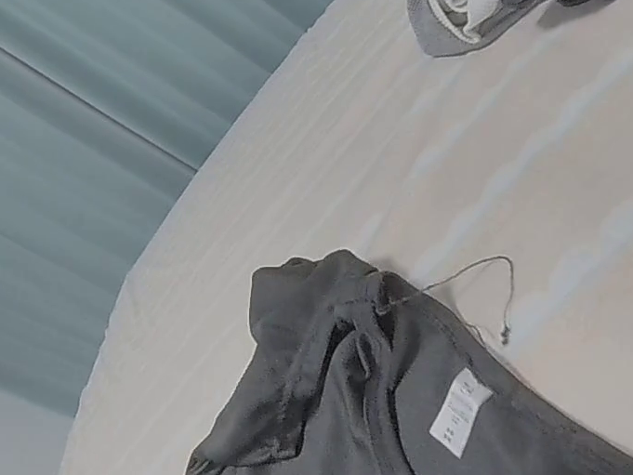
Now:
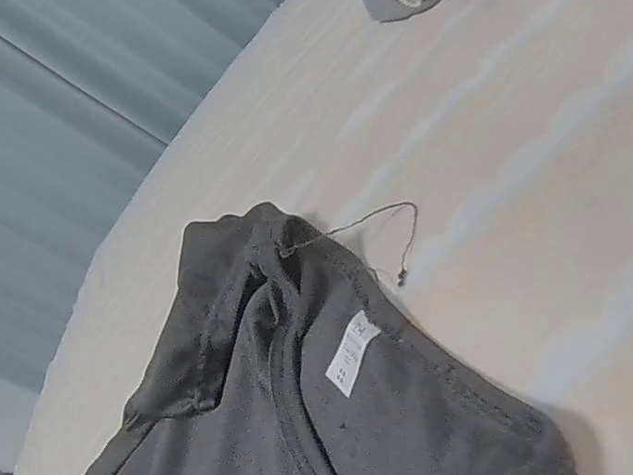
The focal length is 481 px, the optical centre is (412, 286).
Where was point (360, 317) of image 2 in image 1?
[466, 376]
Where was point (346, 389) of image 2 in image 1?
[456, 450]
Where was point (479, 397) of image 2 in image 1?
[607, 462]
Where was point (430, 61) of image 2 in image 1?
[501, 104]
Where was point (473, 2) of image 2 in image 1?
[539, 41]
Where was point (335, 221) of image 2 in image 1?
[417, 270]
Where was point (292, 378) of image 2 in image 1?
[391, 435]
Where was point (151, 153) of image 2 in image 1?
[179, 178]
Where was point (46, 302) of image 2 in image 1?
[75, 325]
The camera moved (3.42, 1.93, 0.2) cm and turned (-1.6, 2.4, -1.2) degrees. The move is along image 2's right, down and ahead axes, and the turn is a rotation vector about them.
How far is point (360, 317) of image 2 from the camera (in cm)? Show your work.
Match in image 1: (466, 376)
Lens distortion: small
Without the rotation = (466, 376) rotated by (1.6, -2.4, 1.2) degrees = (444, 363)
Disparity in x = 444 - 360 = 84 px
Pixels from centre = 444 - 412 = 32 px
Depth = (focal length * move right - pixels from centre * move ahead) / disparity = (481 * 3.42 - 32 * 0.2) / 84 = (1645.02 - 6.4) / 84 = 1638.62 / 84 = 19.5 cm
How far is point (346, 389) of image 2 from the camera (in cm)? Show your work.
Match in image 1: (456, 450)
Lens distortion: small
Without the rotation = (456, 450) rotated by (1.6, -2.4, 1.2) degrees = (432, 435)
Disparity in x = 432 - 346 = 86 px
Pixels from centre = 432 - 412 = 20 px
Depth = (focal length * move right - pixels from centre * move ahead) / disparity = (481 * 3.42 - 20 * 0.2) / 86 = (1645.02 - 4) / 86 = 1641.02 / 86 = 19.1 cm
